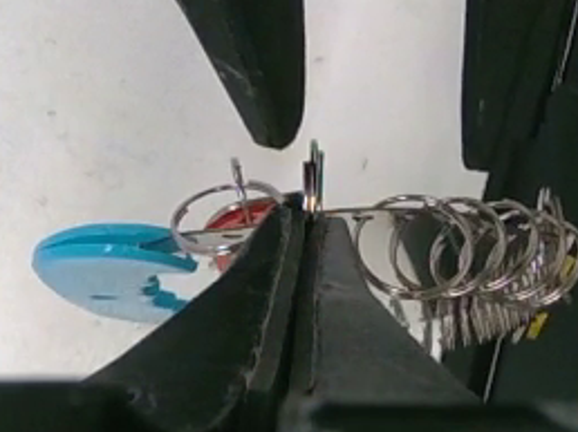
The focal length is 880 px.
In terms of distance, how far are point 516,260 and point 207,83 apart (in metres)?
0.273

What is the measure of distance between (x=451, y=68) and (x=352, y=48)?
0.049 metres

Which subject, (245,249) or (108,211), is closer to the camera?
(245,249)

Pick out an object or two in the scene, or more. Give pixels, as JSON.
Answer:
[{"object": "keyring", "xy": [467, 256]}]

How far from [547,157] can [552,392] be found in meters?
0.108

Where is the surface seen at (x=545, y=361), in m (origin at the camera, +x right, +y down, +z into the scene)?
(0.112, 0.063, 0.384)

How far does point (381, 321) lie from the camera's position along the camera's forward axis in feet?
0.320

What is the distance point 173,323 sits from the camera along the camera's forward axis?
9.7 cm

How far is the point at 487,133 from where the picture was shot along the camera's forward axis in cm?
13.4

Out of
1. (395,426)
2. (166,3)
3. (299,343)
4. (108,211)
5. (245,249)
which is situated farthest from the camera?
(166,3)

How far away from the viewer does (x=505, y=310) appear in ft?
0.626

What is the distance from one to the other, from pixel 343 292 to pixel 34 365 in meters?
0.315

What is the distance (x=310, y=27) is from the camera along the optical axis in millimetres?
432

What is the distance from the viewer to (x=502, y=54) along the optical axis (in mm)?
118

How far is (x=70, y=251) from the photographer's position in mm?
183

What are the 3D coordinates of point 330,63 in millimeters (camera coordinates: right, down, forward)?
(21, -75, 426)

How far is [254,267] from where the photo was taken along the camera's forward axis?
115 mm

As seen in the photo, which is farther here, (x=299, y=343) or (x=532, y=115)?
(x=532, y=115)
